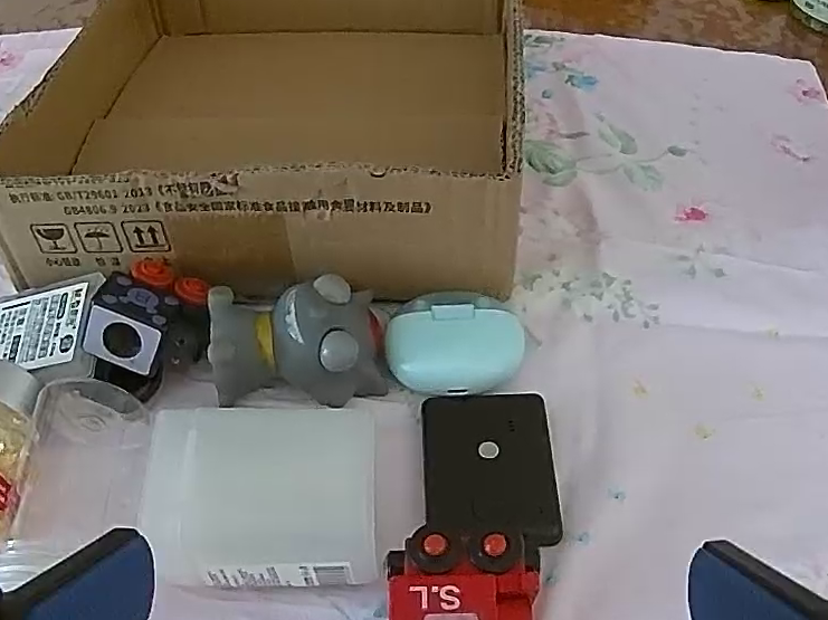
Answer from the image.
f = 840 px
**Question:** If one arm comes in from the left edge of the photo and another from the right, which arm is nearer to the black cube seen at (129,344), left or right?
**Answer:** left

**Question:** A crop window starts centred on the image; to move it farther from the open empty cardboard box seen at (274,232), should it slide right or left?
**Answer:** right

